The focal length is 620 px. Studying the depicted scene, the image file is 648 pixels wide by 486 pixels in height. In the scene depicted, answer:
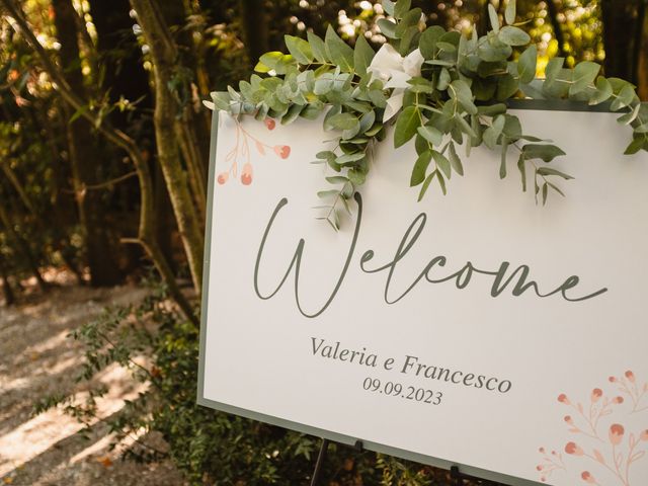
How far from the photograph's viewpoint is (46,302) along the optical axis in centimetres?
459

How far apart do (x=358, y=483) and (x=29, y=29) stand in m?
1.85

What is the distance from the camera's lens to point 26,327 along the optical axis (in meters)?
4.13

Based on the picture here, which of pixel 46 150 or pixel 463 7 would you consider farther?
pixel 46 150

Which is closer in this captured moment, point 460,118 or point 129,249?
point 460,118

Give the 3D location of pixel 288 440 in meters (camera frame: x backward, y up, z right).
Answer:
(-2.01, -0.64, -0.12)

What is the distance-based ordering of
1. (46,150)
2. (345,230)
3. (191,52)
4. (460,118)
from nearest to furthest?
(460,118) → (345,230) → (191,52) → (46,150)

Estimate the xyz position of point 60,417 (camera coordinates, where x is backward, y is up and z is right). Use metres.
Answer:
(-2.93, -0.83, -1.25)

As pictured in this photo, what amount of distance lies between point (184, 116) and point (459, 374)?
4.88ft

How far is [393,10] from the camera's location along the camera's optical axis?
41.9 inches

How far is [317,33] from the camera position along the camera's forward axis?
2600 mm

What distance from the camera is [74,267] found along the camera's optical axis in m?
4.73

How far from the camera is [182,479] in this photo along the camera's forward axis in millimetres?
2340

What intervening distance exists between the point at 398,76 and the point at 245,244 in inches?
19.7

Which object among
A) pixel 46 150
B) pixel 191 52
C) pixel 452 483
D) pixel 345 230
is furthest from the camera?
pixel 46 150

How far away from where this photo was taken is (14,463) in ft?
8.43

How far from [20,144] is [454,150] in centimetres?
448

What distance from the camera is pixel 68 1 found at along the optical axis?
3.66m

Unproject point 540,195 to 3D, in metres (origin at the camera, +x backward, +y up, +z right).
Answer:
(-1.07, 0.08, 0.37)

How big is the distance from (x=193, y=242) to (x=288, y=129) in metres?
1.14

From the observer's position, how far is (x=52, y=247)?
15.9 ft

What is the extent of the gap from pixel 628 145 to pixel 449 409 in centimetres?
58
